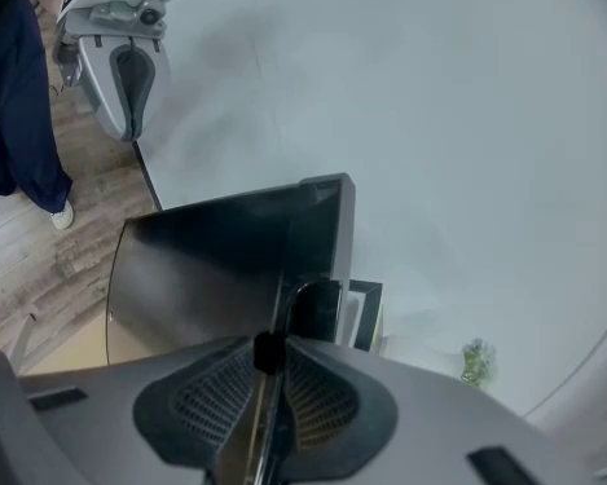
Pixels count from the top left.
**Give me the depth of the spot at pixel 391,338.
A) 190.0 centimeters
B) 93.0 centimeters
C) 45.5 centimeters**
C

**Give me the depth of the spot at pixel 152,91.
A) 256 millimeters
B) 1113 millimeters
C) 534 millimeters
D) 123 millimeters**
D

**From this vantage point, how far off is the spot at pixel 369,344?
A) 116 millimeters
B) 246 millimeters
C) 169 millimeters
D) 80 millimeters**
B

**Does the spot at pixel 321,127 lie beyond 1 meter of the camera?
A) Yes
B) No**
B

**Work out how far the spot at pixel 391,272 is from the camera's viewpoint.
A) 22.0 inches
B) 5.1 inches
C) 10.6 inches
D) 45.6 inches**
A

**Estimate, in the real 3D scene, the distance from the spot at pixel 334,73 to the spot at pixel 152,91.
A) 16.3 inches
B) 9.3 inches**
A

